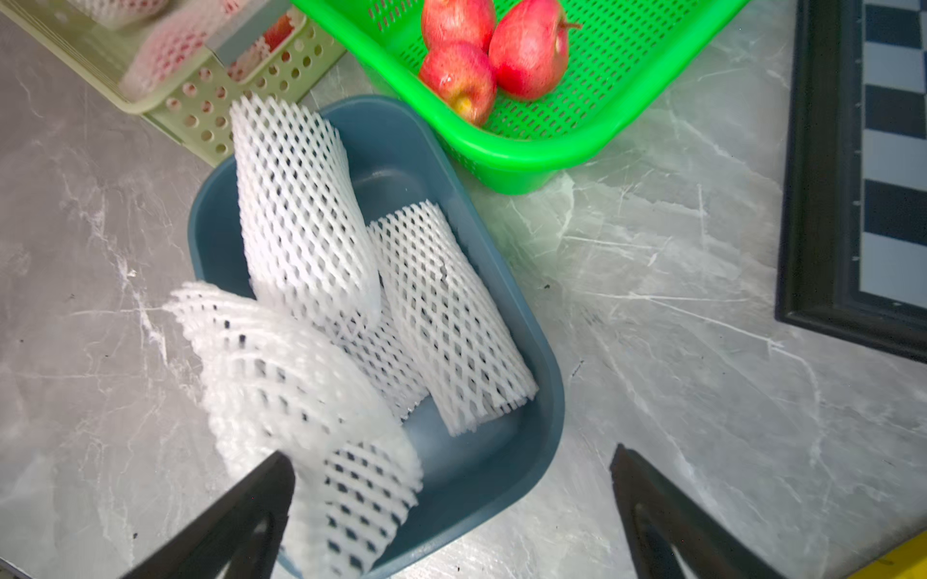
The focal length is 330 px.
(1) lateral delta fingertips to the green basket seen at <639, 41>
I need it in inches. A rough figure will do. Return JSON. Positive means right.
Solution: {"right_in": 6}
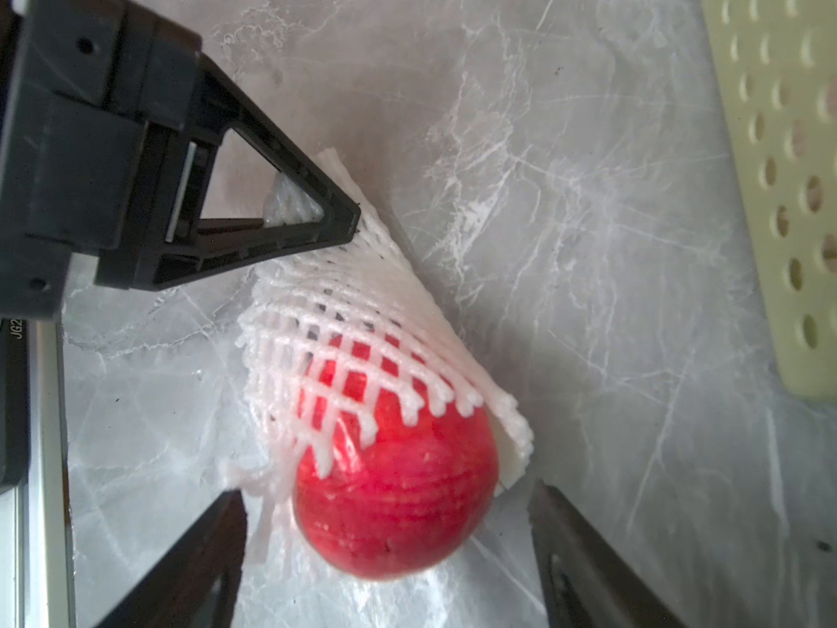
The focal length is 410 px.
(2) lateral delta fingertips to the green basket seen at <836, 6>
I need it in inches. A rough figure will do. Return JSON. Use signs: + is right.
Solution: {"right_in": 4}
